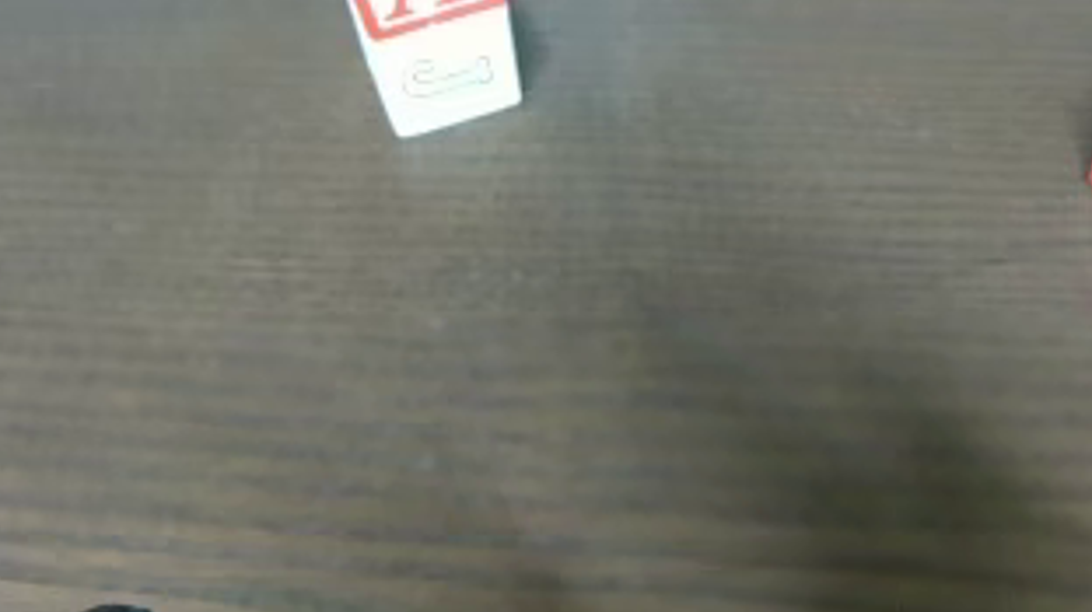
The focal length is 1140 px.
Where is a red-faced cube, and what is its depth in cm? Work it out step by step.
Location: (428, 1)
Edges: (366, 48), (506, 5)
Apparent span = sqrt((506 - 366)^2 + (48 - 5)^2) = 146 px
True span: about 3.0 cm
Depth = focal length * true span / apparent span = 1140 * 3.0 / 146 = 23.4 cm
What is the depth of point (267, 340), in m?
0.224
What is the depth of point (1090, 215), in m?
0.245
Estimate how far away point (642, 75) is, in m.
0.265
